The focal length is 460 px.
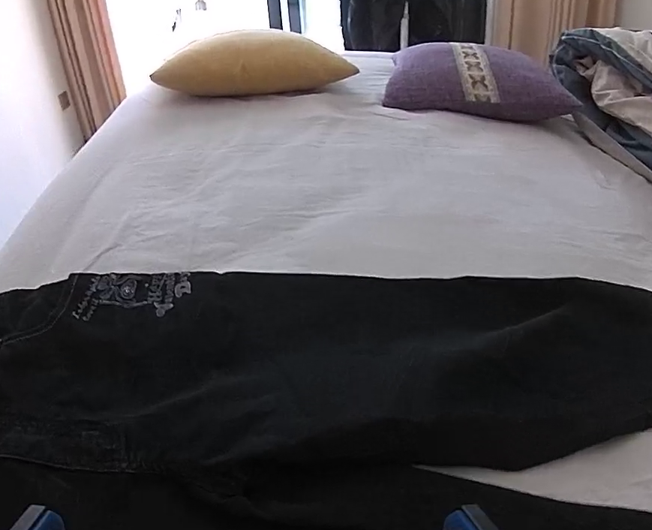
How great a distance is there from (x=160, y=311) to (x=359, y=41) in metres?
2.338

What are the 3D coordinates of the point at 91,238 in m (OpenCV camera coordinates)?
(-0.264, -0.041, 0.479)

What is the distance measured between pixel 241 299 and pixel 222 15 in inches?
135.61

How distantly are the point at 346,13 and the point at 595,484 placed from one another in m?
2.450

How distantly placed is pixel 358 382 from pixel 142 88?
1038mm

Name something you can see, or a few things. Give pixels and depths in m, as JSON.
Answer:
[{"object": "bed", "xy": [312, 200], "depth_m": 0.547}, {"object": "purple cushion", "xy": [477, 80], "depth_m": 0.915}, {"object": "black pants", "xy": [327, 456], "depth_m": 0.248}, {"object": "yellow cushion", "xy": [256, 63], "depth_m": 0.917}]

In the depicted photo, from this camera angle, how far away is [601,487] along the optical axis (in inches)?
10.12

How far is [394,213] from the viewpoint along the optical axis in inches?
20.90

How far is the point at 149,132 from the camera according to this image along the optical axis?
0.769 meters

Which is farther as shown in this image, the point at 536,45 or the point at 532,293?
the point at 536,45

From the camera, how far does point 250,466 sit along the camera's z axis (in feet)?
0.781

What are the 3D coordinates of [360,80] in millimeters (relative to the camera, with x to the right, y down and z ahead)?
(96, -458, 1072)

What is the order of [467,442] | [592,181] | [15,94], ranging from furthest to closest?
[15,94] > [592,181] > [467,442]

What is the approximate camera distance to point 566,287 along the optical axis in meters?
0.415

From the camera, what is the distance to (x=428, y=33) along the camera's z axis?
2341 mm

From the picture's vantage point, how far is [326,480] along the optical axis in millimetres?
242

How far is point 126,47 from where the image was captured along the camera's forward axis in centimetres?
230.9
